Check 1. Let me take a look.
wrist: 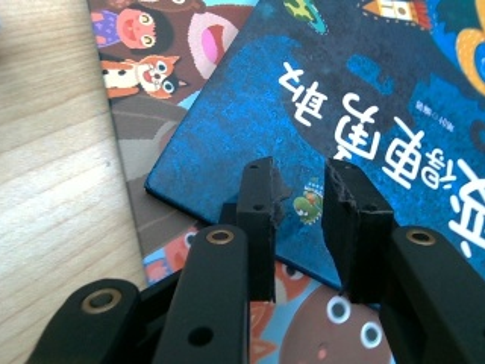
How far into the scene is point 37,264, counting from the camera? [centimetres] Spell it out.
eleven centimetres

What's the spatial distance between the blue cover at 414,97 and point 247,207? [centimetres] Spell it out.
eleven centimetres

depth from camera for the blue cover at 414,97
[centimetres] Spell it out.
fifteen centimetres

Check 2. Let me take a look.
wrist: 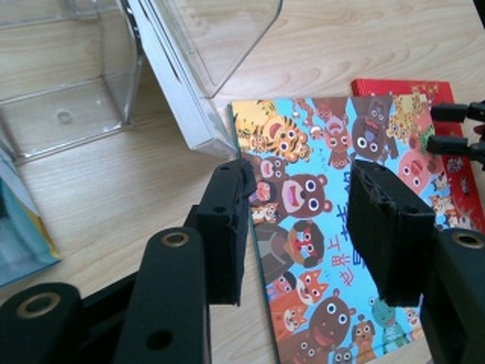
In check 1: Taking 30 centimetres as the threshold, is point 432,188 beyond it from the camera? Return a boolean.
false

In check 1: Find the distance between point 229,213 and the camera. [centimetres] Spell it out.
nine centimetres

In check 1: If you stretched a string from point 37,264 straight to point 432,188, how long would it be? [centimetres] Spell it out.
fifteen centimetres

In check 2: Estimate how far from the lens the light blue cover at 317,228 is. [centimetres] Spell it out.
thirty-one centimetres

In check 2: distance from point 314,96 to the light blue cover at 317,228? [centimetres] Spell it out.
fifteen centimetres

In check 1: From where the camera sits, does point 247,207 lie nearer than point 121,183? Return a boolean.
true

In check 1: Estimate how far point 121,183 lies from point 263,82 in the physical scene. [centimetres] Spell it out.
six centimetres

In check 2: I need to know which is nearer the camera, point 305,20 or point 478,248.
point 478,248

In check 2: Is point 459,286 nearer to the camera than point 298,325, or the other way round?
point 459,286

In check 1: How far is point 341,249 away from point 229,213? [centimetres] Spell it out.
three centimetres

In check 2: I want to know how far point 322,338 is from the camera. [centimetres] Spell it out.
thirty centimetres

